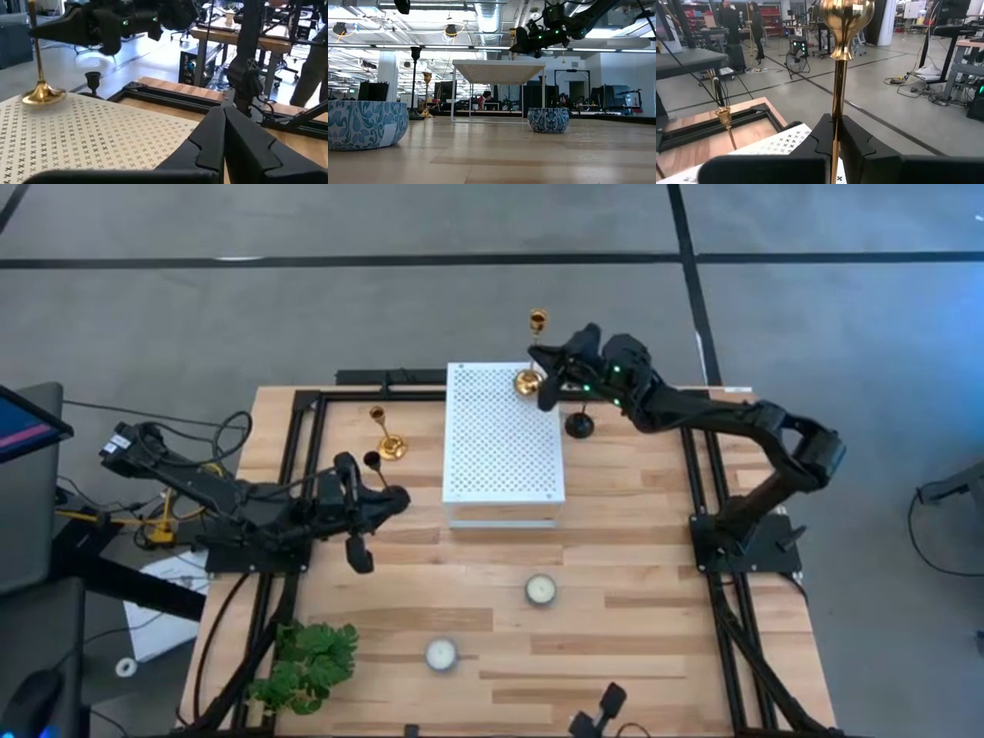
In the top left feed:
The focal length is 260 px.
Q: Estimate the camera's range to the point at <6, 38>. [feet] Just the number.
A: 11.9
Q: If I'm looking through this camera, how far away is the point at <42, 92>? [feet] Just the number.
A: 1.5
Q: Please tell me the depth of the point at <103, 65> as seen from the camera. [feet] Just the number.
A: 12.4
